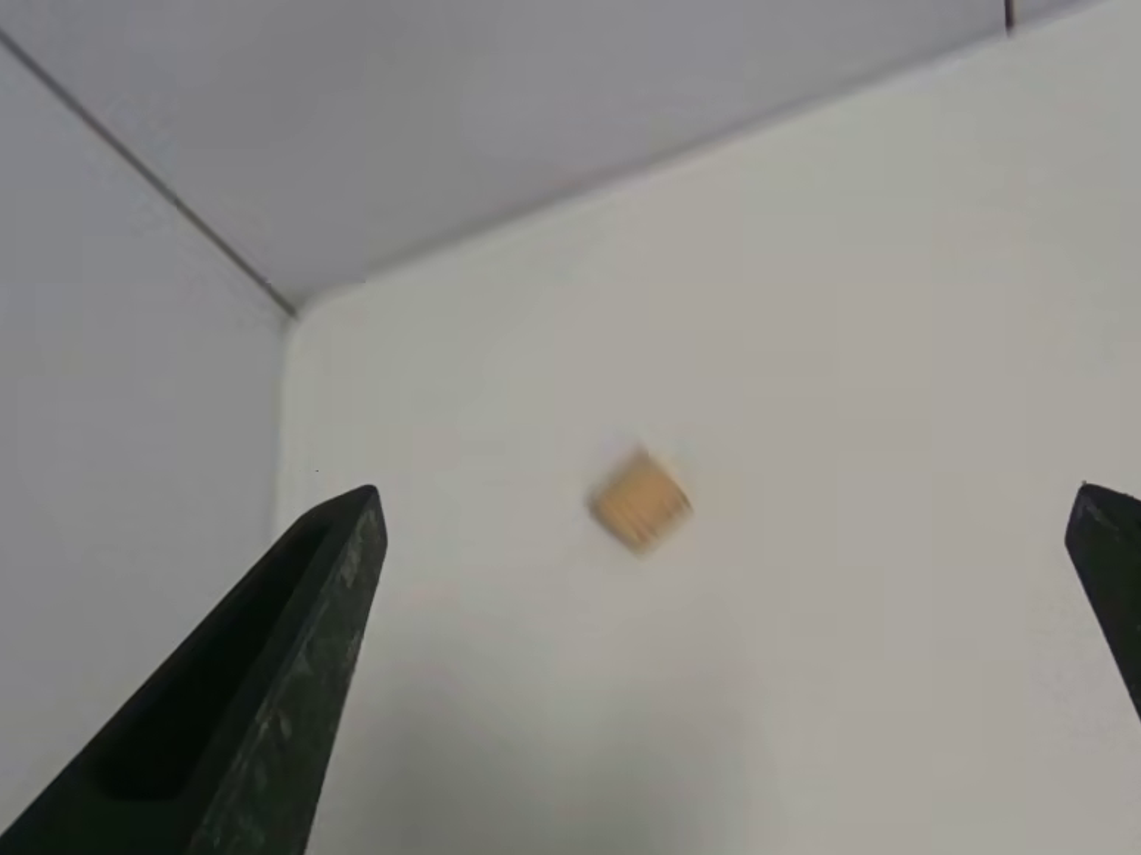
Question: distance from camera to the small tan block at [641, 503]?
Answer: 39.2 cm or so.

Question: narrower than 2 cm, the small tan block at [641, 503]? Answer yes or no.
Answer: no

